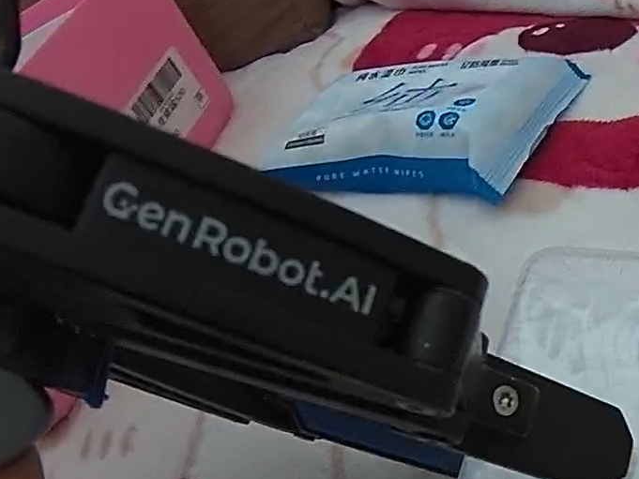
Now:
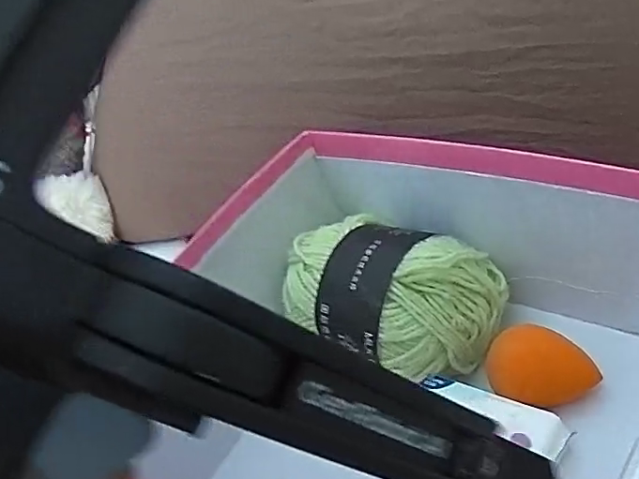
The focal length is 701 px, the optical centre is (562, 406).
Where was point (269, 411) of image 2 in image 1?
on the gripper
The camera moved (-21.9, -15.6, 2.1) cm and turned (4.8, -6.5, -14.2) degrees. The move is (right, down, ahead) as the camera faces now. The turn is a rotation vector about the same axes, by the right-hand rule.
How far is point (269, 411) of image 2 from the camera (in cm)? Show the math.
In image 1: it moves with the camera, so can't triangulate
Depth ≈ 10.2 cm
